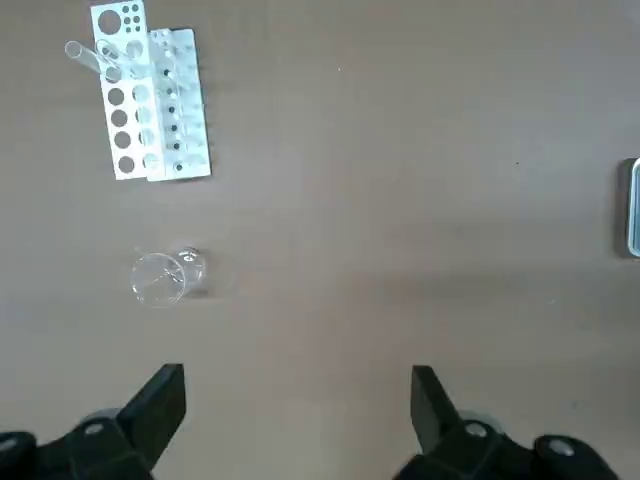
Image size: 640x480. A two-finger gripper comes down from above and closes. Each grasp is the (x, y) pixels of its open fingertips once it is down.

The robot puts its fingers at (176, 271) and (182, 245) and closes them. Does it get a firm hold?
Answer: Yes

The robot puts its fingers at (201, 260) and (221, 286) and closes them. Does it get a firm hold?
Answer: No

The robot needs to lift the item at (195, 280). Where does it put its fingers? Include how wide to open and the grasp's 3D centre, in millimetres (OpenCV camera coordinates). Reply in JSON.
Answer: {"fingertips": [[175, 280], [205, 294]], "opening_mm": 55, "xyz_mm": [-212, 68, 626]}

